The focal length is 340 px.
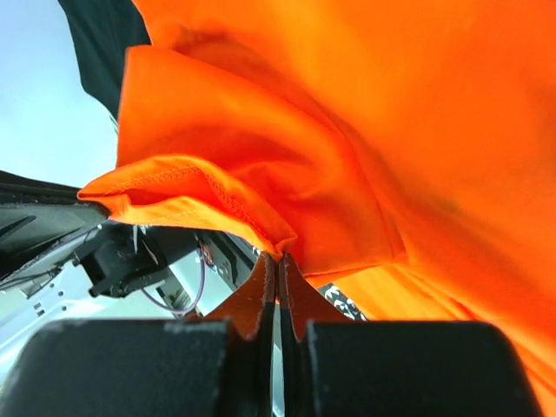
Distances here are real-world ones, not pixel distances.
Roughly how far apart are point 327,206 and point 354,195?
1.3 cm

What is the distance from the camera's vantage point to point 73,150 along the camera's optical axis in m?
0.627

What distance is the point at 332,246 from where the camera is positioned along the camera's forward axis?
0.157 metres

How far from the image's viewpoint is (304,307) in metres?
0.083

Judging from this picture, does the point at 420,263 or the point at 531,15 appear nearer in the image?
the point at 531,15

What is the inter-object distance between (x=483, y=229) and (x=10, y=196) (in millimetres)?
227

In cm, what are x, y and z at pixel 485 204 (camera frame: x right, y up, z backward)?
(7.4, 0.3, -12.3)

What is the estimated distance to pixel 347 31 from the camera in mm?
131

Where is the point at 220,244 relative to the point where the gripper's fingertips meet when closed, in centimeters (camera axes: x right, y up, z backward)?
(-8.0, -2.4, -30.3)

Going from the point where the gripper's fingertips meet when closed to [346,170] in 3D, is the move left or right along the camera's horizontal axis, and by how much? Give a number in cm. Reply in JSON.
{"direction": "right", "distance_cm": 3.1}

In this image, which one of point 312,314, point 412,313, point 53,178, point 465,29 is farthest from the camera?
point 53,178

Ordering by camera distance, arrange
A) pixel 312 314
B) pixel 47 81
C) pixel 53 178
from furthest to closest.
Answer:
pixel 53 178
pixel 47 81
pixel 312 314

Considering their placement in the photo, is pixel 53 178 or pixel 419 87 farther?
pixel 53 178

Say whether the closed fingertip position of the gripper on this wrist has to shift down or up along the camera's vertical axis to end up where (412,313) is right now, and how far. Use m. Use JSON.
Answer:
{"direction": "down", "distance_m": 0.037}

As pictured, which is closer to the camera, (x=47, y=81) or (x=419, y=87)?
(x=419, y=87)

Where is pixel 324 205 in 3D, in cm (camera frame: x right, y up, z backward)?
(2.0, 0.3, -15.9)

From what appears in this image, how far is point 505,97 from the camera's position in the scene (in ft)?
0.343

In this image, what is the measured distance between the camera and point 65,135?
0.600 metres

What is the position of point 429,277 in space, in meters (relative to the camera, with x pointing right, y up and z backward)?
(0.065, -0.029, -0.149)

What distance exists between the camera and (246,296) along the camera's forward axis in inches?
3.61

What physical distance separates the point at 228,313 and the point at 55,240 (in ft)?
0.577

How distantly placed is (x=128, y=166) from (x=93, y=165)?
580mm

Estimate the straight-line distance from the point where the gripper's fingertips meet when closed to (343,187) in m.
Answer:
0.043

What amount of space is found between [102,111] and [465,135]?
650mm

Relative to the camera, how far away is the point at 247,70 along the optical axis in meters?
0.181

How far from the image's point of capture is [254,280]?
106 mm
